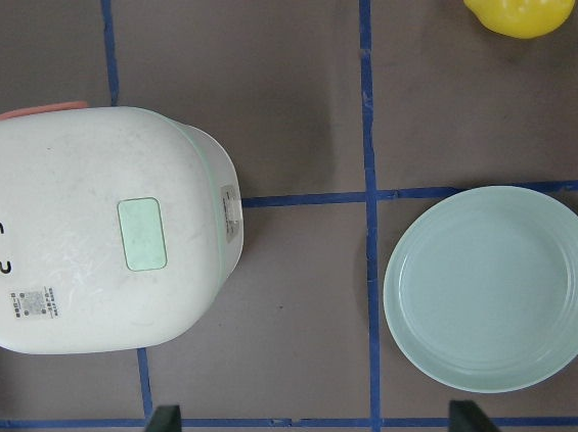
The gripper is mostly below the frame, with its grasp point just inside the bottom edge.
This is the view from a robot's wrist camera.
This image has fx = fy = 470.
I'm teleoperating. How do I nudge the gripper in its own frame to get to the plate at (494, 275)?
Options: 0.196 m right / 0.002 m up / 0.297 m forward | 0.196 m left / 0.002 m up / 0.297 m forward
0.196 m right / 0.002 m up / 0.297 m forward
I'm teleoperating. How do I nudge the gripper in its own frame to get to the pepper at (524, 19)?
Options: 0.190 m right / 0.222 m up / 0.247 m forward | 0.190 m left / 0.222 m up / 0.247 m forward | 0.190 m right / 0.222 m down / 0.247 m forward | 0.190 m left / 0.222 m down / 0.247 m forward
0.190 m right / 0.222 m up / 0.247 m forward
